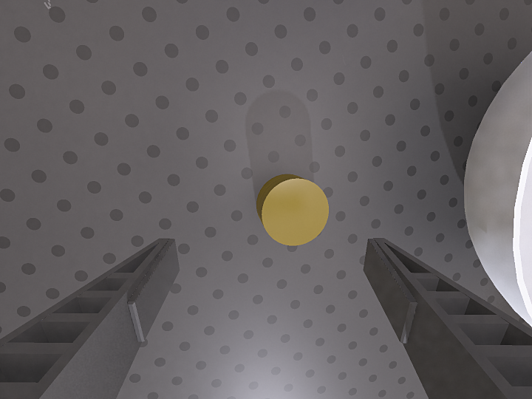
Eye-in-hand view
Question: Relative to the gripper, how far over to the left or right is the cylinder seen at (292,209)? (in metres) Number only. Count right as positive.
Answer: +0.011

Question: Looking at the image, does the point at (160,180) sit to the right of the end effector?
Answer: No.

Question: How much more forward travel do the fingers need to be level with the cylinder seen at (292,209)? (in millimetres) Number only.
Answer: 43

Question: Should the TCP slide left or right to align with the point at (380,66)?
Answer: right

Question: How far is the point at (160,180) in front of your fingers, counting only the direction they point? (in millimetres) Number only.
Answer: 53

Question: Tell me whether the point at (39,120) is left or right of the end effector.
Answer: left

